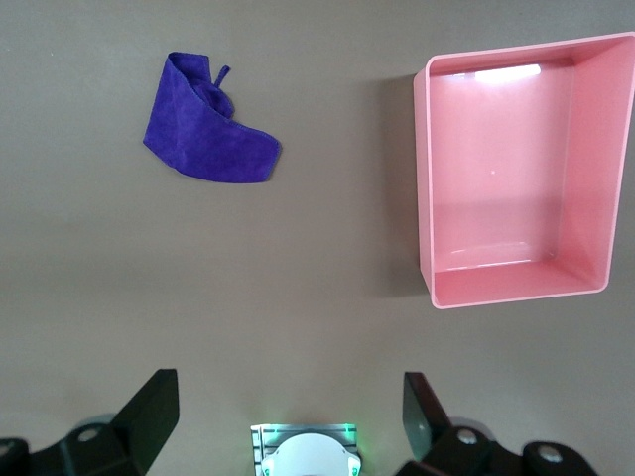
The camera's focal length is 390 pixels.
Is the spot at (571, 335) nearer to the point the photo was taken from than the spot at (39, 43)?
no
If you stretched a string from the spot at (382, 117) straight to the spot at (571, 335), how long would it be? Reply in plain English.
A string stretched from the spot at (382, 117) to the spot at (571, 335) would measure 498 millimeters.
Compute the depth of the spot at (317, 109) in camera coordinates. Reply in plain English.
The spot at (317, 109) sits 542 millimeters from the camera.
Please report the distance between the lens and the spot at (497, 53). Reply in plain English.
The depth at the spot at (497, 53) is 434 millimeters.
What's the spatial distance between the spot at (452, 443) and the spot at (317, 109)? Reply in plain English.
Going straight from the spot at (452, 443) to the spot at (317, 109) covers 502 millimeters.
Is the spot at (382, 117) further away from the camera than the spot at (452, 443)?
yes
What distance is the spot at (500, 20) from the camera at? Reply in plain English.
Seen from the camera, the spot at (500, 20) lies at a depth of 507 millimeters.
